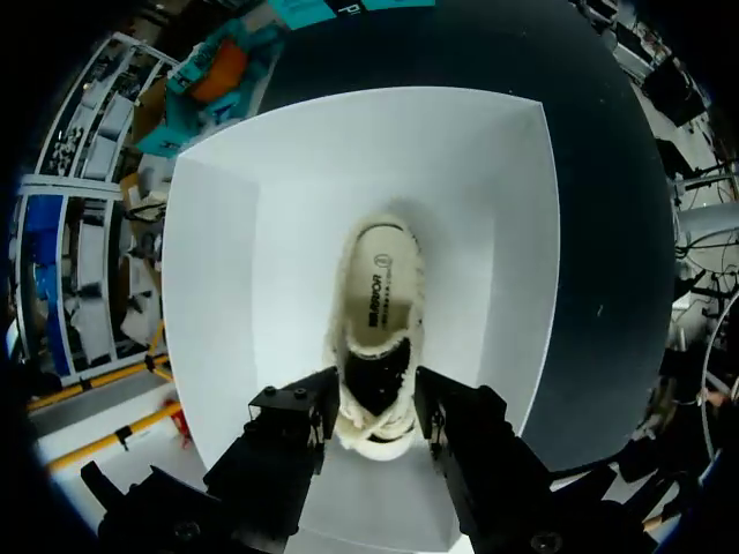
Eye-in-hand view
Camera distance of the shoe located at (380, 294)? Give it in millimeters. About 232 millimeters.
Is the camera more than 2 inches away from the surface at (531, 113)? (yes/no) Yes.
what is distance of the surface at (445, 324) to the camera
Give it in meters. About 0.248 meters.
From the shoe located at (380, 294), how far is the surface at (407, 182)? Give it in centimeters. About 12.2 centimeters.
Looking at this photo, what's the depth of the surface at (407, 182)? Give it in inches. About 9.6 inches.
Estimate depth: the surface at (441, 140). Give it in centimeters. About 15.8 centimeters.
